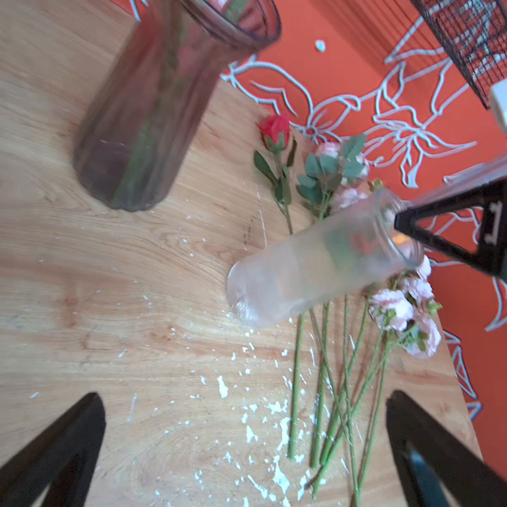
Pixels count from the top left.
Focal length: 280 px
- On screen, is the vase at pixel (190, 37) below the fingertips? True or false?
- false
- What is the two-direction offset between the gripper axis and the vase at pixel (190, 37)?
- left: 2.9 centimetres and up: 11.4 centimetres
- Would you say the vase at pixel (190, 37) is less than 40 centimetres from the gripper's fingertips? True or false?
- true
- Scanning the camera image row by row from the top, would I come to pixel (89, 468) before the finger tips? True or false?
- false
